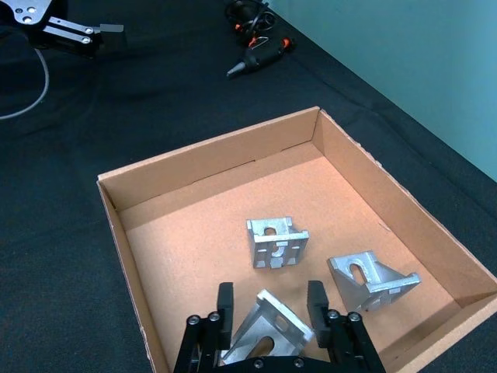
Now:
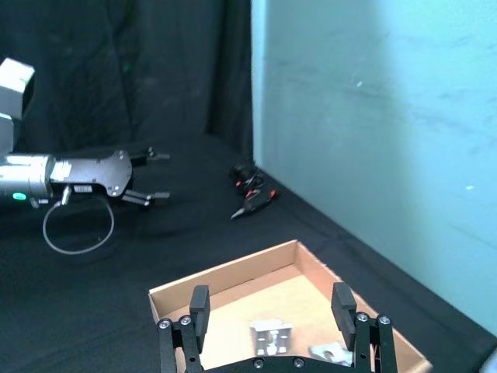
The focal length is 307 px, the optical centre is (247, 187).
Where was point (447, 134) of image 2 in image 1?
out of view
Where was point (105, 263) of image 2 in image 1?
[49, 134]
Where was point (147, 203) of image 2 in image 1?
[87, 39]
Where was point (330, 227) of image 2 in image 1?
[364, 92]
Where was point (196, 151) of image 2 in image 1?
out of view
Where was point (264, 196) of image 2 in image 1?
[274, 46]
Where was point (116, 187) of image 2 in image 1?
[31, 10]
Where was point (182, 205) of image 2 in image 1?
[159, 57]
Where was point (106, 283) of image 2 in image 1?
[50, 162]
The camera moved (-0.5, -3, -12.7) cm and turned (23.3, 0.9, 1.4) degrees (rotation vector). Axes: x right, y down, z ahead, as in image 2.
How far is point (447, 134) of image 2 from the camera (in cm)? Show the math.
Same point in image 1: out of view, so can't triangulate
Depth ≈ 59.8 cm
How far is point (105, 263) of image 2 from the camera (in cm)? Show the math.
Same point in image 1: (49, 134)
Lens distortion: small
Without the rotation = (49, 134) rotated by (-23.3, -0.9, -1.4) degrees = (39, 266)
Shift in x = 39 - 105 = -66 px
Pixels from centre = 39 - 247 = -208 px
Depth = (focal length × move right - pixels from centre × move ahead) / shift = (307 × (-0.5) - (-208) × (-12.7)) / (-66) = (-153.5 - 2641.6) / (-66) = -2795.1 / (-66) = 42.4 cm
